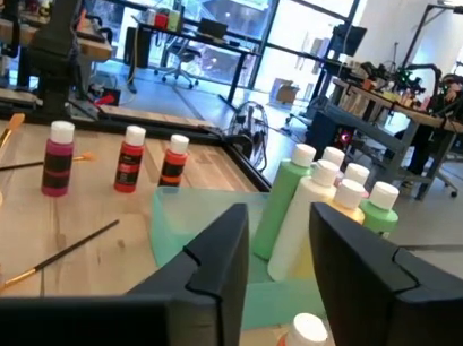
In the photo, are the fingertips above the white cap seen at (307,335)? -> Yes.
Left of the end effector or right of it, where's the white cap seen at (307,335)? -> Right.
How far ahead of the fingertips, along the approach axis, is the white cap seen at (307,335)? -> 104 millimetres.
